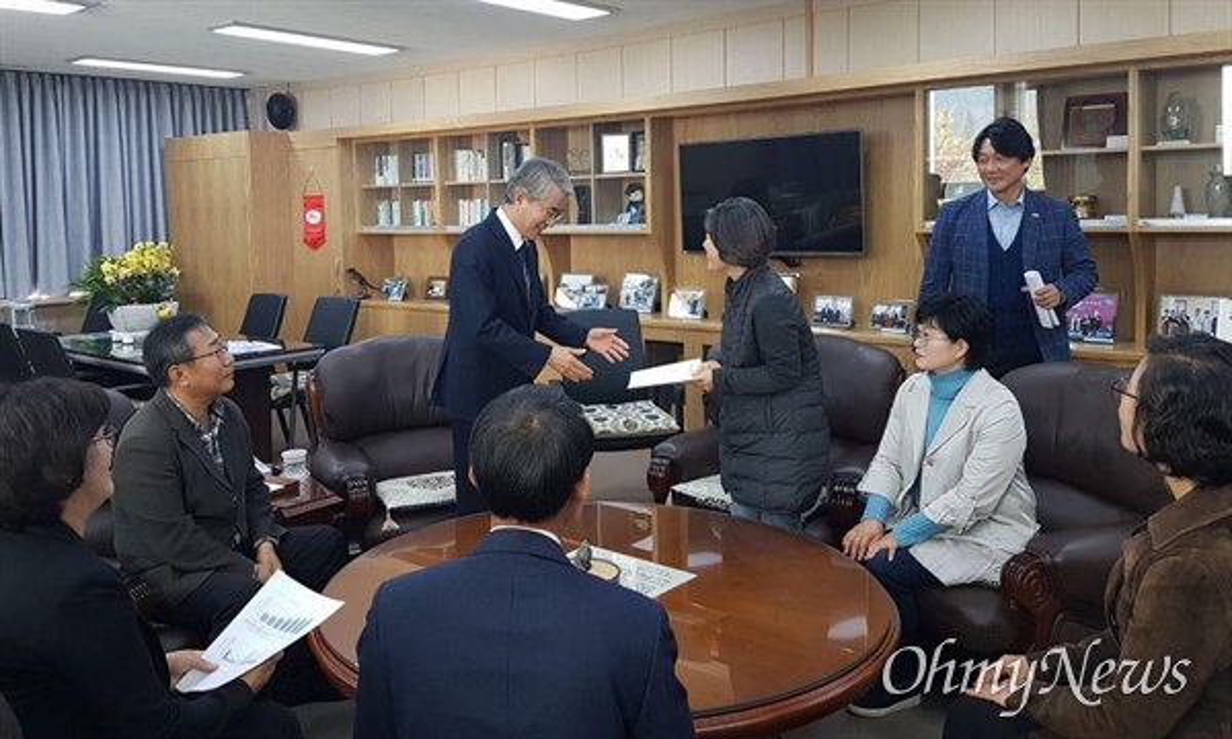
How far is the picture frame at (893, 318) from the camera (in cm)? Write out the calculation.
Endpoints: (870, 316), (910, 316)
Physical size ~ 21.3 cm
Size in pixels = 910 - 870 = 40 px
Focal length ~ 1080 px
Distance from the camera = focal length * physical size / size in pixels = 1080 * 21.3 / 40 = 575.1 cm
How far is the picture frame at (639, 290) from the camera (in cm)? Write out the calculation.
Endpoints: (619, 293), (659, 293)
Physical size ~ 26.2 cm
Size in pixels = 659 - 619 = 40 px
Distance from the camera = focal length * physical size / size in pixels = 1080 * 26.2 / 40 = 707.4 cm
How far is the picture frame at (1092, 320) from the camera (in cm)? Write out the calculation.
Endpoints: (1099, 290), (1099, 343)
Physical size ~ 24.3 cm
Size in pixels = 343 - 290 = 53 px
Distance from the camera = focal length * physical size / size in pixels = 1080 * 24.3 / 53 = 495.2 cm
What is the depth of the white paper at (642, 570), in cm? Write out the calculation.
Endpoints: (590, 547), (696, 576)
Physical size ~ 24.9 cm
Size in pixels = sqrt((696 - 590)**2 + (576 - 547)**2) = 110 px
Distance from the camera = focal length * physical size / size in pixels = 1080 * 24.9 / 110 = 244.5 cm
